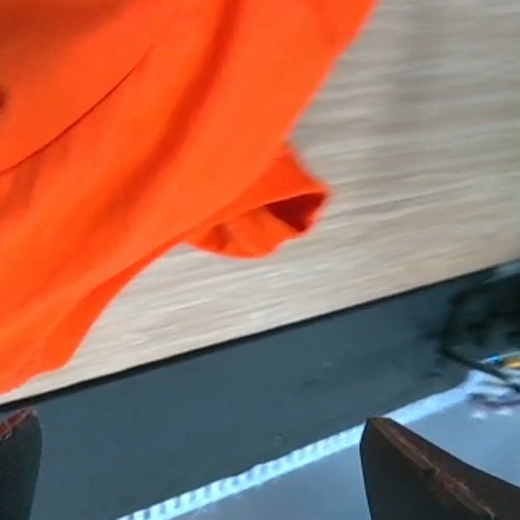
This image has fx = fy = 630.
camera-to-orange cloth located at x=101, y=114 distance (inches): 8.0
left/right shift for the orange cloth (inches; count right as positive): -1.3
